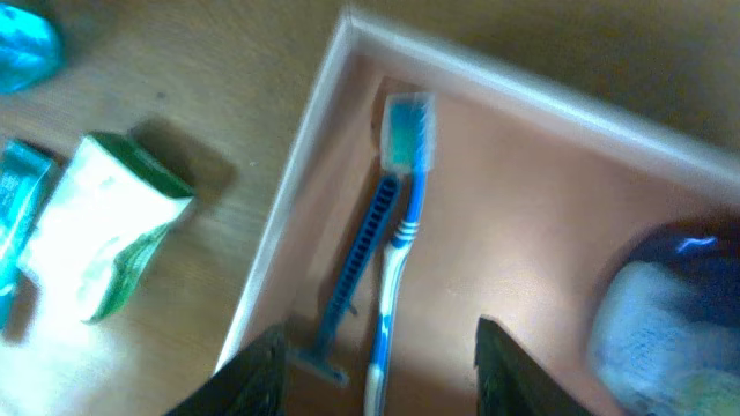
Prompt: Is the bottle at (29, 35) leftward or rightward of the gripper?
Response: left

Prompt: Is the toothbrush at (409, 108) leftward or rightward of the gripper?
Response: right

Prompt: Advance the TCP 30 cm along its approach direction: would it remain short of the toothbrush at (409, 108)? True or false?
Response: false

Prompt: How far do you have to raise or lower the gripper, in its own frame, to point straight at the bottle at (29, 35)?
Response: 72 mm up

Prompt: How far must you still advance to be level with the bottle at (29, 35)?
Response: around 135 mm

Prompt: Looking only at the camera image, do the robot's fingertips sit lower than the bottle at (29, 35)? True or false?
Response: true

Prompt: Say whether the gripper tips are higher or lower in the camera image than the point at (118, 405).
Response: higher

